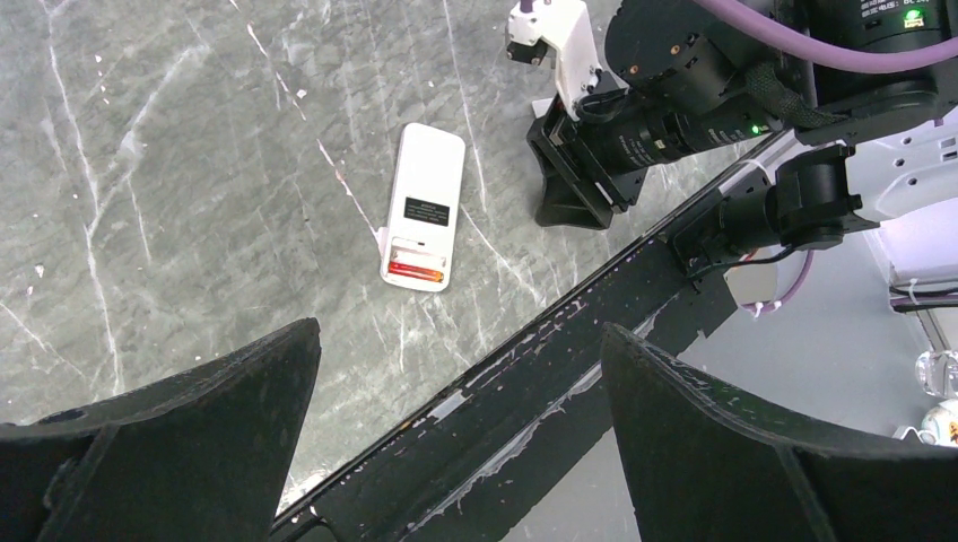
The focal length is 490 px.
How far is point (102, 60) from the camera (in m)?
0.321
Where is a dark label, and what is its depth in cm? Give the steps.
Position in the image: (424, 211)
Edge pixels: (404, 207), (448, 216)
Span in the image = sqrt((448 - 404)**2 + (216 - 207)**2) = 45 px
Real span ~ 3.6 cm
Distance from the camera = focal length * real span / span in the image = 490 * 3.6 / 45 = 39.2 cm
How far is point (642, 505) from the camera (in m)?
0.112
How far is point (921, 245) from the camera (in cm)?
67.5
